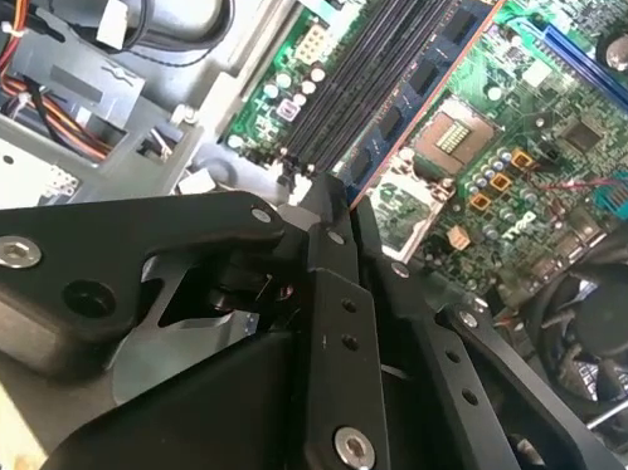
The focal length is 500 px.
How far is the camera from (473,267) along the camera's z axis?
363mm

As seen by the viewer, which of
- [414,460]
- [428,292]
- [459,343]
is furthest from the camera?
[428,292]

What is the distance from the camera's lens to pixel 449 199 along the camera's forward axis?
0.33 meters

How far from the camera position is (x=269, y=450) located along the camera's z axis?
0.07 meters

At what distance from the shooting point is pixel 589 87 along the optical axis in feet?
0.94

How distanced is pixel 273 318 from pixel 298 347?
0.083 ft

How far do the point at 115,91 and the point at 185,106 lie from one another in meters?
0.05

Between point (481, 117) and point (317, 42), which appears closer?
point (317, 42)

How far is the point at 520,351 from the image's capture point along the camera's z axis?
1.079ft

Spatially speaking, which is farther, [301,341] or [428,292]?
[428,292]

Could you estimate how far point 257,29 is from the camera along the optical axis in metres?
0.29

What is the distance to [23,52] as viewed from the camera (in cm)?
24.3

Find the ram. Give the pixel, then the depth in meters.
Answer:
(428, 86), 0.144 meters

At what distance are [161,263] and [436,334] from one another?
5.2 centimetres

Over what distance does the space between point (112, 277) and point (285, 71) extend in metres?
0.23

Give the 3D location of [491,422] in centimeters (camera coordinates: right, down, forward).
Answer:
(2.8, 2.9, 7.7)

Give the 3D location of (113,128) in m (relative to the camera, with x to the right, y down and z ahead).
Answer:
(-0.123, -0.065, 0.304)

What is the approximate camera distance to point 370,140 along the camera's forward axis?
6.32 inches
